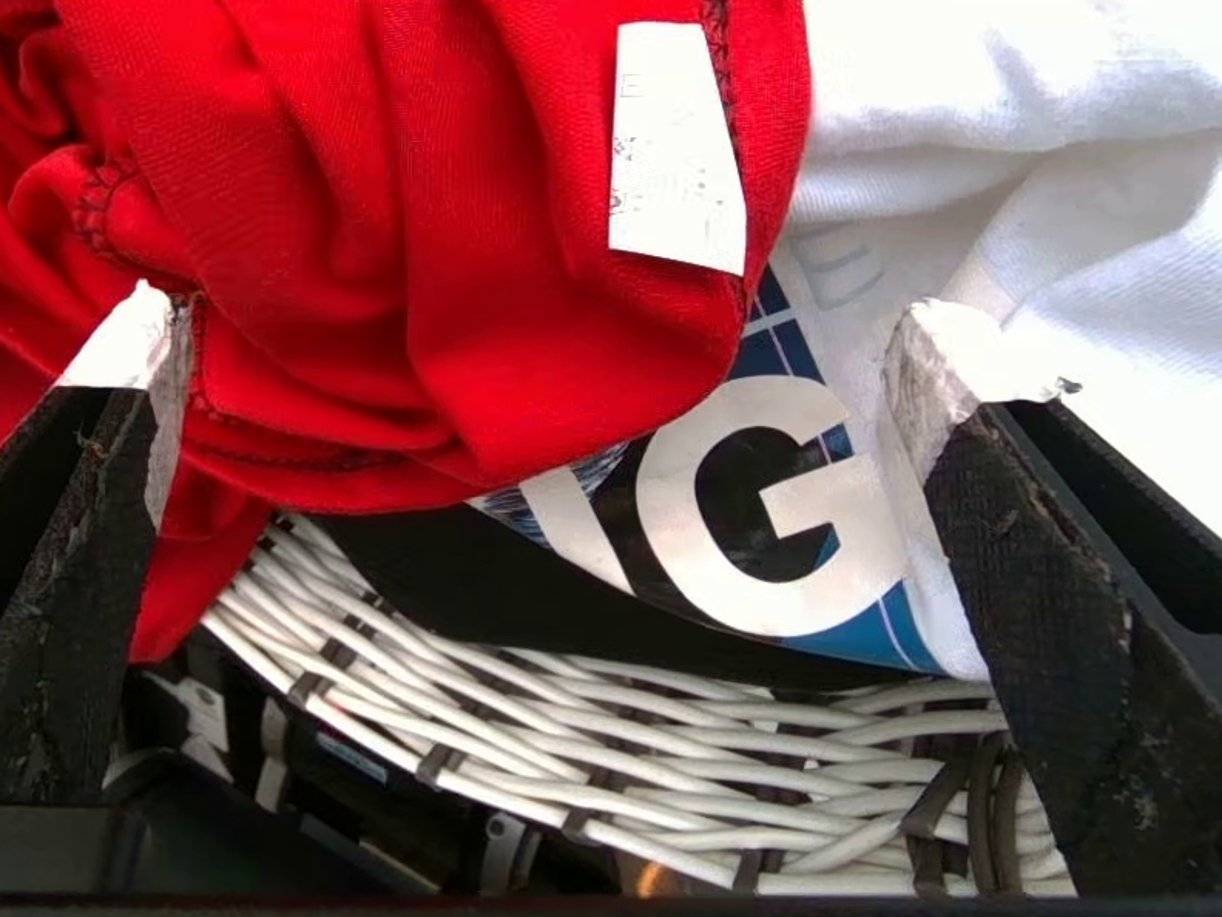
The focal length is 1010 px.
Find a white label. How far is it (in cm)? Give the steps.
Pixel: (675, 170)
Edge pixels: (676, 260), (686, 24)
Apparent size = sqrt((686 - 676)**2 + (260 - 24)**2) = 236 px
Real size ~ 2.7 cm
Distance from the camera = focal length * real size / apparent size = 1010 * 2.7 / 236 = 11.6 cm
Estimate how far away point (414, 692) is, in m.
0.275
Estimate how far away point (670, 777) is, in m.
0.235
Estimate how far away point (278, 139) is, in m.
0.124
